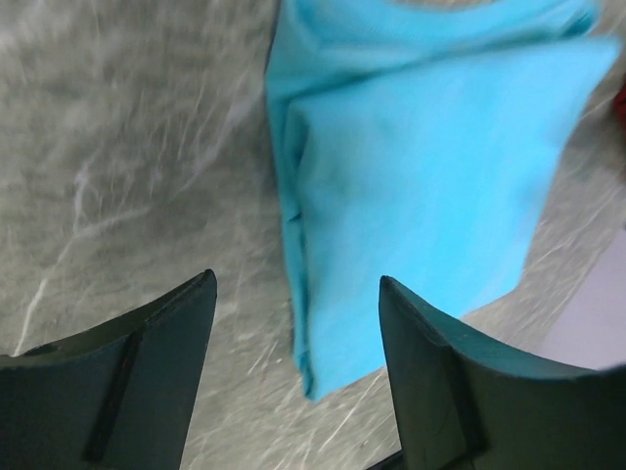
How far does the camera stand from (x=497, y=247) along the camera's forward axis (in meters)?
0.267

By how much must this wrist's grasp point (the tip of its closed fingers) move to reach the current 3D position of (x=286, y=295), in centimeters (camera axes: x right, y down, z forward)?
(-0.9, 1.6, 7.7)

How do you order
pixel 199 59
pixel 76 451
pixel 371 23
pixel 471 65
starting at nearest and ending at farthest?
pixel 76 451 < pixel 199 59 < pixel 371 23 < pixel 471 65

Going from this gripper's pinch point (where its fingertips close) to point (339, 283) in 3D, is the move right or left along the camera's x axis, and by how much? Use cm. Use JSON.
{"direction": "right", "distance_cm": 2.1}

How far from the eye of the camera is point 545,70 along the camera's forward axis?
8.02 inches

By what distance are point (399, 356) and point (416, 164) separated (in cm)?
10.8

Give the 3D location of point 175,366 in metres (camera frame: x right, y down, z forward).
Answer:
(-0.038, 0.036, 0.107)

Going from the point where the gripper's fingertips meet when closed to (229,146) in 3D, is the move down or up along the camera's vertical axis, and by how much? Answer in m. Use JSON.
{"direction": "up", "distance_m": 0.056}

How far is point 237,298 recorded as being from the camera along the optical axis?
0.206 meters

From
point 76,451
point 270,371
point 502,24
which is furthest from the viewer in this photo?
point 270,371

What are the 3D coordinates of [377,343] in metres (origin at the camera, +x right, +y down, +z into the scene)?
(0.042, 0.068, 0.247)

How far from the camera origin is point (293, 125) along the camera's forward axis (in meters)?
0.156

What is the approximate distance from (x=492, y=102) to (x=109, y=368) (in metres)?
0.205

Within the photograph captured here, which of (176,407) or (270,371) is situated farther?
(270,371)

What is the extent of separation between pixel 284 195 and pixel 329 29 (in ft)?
0.237

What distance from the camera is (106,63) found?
12.1 cm

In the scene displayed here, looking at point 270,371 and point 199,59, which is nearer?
point 199,59

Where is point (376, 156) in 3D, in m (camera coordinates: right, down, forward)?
(0.029, -0.037, 0.174)

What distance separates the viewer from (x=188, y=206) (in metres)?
0.163

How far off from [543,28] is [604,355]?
62.0 centimetres

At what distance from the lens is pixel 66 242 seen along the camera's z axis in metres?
0.142

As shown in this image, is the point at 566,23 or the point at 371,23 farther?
the point at 566,23

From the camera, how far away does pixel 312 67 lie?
146 mm

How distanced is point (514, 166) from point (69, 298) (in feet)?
0.809

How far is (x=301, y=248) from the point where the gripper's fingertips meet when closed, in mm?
45

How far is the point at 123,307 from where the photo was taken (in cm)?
17.0

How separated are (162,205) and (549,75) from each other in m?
0.211
